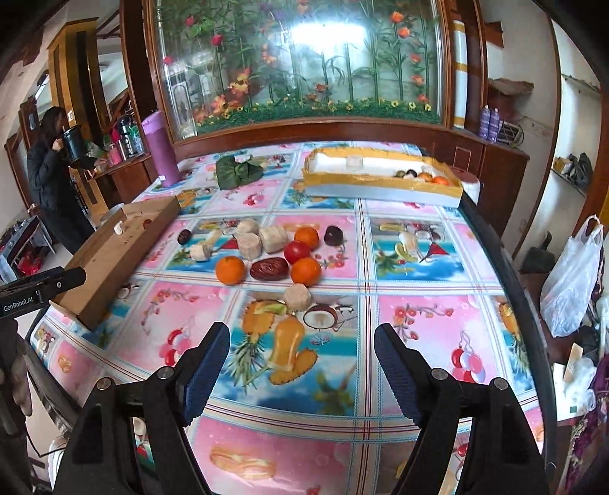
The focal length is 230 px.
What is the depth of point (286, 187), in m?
0.448
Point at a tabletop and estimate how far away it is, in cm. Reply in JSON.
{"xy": [419, 312], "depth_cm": 21.6}
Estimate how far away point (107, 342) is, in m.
0.213
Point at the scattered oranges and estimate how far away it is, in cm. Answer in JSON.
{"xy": [229, 270], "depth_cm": 25.8}
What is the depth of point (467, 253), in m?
0.268
